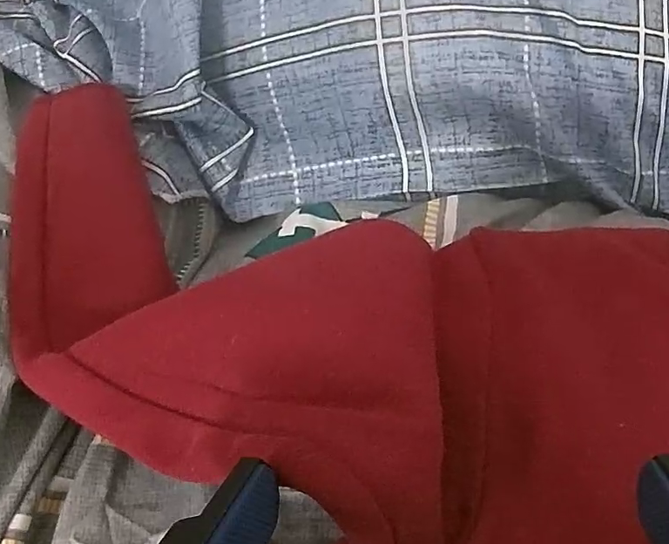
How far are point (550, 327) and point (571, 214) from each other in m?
0.113

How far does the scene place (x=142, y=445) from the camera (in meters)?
0.157

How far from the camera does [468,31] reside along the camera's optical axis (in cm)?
26.7

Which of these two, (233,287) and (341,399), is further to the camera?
(233,287)

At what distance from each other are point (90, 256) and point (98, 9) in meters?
0.183

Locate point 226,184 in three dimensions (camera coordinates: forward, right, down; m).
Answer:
(0.335, -0.070, -0.055)

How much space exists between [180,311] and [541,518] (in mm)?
135

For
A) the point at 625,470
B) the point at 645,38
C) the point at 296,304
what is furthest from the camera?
the point at 645,38

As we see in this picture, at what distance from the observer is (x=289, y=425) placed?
0.145 meters

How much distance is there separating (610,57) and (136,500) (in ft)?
1.024

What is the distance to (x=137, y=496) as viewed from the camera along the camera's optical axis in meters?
0.189

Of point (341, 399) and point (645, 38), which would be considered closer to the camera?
point (341, 399)

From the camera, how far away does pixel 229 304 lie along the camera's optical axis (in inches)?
7.14

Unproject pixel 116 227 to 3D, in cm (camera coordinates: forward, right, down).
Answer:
(26.1, -11.3, -2.4)

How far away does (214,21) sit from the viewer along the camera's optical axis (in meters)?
0.311

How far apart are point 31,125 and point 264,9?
155mm

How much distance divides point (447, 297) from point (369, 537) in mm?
112

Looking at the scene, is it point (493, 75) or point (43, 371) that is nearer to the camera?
point (43, 371)

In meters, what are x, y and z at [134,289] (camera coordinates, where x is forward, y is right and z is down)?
(0.249, -0.098, 0.007)

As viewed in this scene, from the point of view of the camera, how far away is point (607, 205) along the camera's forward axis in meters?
0.288

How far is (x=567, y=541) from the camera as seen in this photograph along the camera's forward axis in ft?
0.424

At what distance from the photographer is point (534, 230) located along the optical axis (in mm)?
264

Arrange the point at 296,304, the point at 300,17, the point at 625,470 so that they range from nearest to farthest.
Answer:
the point at 625,470, the point at 296,304, the point at 300,17
